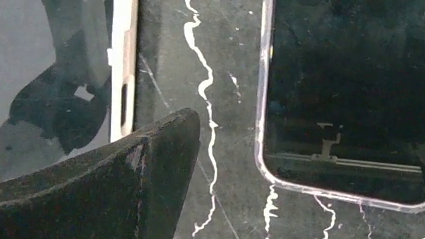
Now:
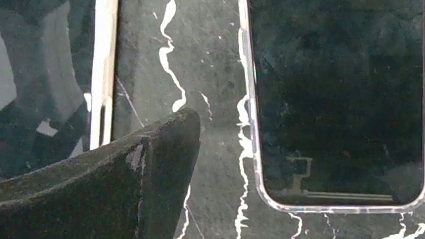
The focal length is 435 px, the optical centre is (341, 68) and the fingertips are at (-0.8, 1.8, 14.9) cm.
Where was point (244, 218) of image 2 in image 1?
[274, 208]
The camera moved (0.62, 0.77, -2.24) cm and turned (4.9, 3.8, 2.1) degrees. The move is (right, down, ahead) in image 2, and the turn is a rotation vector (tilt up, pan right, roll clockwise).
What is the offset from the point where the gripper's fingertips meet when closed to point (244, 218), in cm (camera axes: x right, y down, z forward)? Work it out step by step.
In image 1: (274, 208)
Lens distortion: small
Corrected for the turn = (274, 208) rotated by (-4.9, -3.8, -2.1) degrees = (248, 255)
Parallax in y = 255 - 218 = 37 px
Pixels from centre = 255 - 68 = 187 px
Depth = (focal length · move down - pixels from centre · move ahead) / parallax = (435 · 0.77 - 187 · (-2.24)) / 37 = (334.95 - (-418.88)) / 37 = 753.83 / 37 = 20.4 cm
Right of the camera = (x - centre x) · depth / focal length = (244 - 341) · 20.4 / 435 = -4.5 cm
Down from the camera = (y - centre y) · depth / focal length = (218 - 68) · 20.4 / 435 = 7.0 cm
From the fingertips = (right, down, depth) - fingertips = (-4.5, 7.0, 20.4) - (-0.8, 1.8, 14.9) = (-3.7, 5.2, 5.5) cm
Between the fingers? no
